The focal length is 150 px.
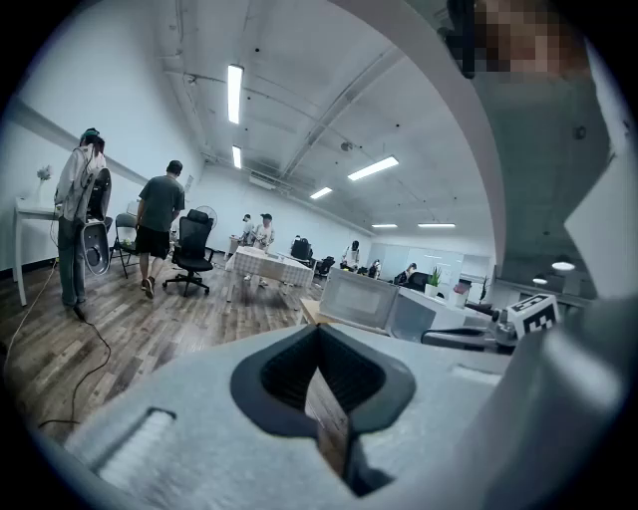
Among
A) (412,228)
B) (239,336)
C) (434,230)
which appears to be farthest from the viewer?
(412,228)

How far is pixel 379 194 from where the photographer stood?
453.8 cm

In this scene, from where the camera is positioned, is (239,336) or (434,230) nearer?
(239,336)

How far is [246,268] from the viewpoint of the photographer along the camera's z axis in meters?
2.002

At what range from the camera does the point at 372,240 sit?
20.245ft

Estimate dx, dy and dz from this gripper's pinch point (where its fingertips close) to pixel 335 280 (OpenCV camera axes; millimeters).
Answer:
(83, 92, 636)

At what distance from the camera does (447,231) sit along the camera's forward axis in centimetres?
419.4

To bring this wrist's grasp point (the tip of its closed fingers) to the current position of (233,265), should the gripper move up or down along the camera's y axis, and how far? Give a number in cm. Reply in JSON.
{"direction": "down", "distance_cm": 14.0}

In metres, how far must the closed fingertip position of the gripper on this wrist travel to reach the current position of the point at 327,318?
0.677

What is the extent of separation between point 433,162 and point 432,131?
84.3cm

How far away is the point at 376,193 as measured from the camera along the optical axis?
178.47 inches

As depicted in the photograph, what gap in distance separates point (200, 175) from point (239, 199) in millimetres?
1624

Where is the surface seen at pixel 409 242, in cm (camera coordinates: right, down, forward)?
(345.6, -33.8, 516.5)

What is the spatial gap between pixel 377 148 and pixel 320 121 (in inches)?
54.69

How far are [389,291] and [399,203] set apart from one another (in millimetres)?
4921

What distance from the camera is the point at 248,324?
5.390 ft

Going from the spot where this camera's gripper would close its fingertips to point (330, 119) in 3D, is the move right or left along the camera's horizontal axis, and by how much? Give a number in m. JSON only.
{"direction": "right", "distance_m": 0.229}

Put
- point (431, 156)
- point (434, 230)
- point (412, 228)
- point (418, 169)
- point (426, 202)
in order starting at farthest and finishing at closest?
point (412, 228) → point (434, 230) → point (426, 202) → point (418, 169) → point (431, 156)

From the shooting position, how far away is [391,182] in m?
3.719

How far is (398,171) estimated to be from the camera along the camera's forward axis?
10.664 feet

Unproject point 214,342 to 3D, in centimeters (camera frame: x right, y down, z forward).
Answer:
(-95.9, 85.2, 112.6)

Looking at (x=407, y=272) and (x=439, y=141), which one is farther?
(x=407, y=272)

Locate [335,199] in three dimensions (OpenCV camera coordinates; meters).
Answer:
(0.717, -2.060, 5.779)

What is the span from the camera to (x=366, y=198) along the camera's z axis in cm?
505.6

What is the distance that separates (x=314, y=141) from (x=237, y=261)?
9.538 feet

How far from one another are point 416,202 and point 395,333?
497.9 cm

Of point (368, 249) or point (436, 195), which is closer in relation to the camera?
point (436, 195)
